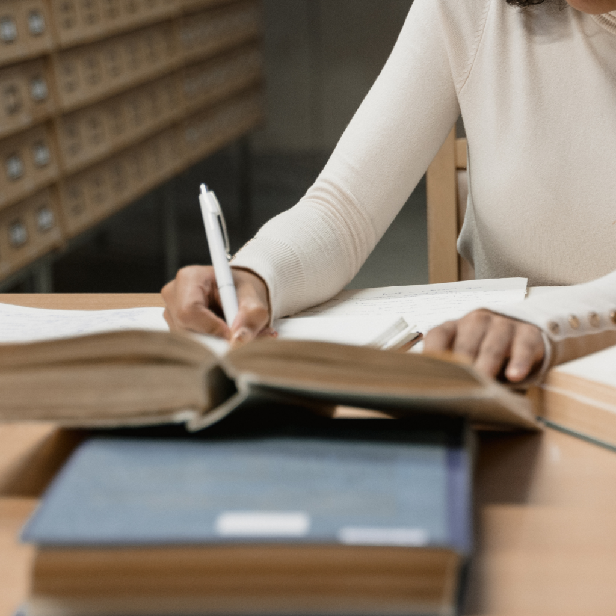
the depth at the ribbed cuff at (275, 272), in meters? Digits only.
0.954

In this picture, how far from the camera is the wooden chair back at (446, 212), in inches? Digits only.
52.4

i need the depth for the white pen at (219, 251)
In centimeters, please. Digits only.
90.4

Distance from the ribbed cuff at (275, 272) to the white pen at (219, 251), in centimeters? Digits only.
6.7

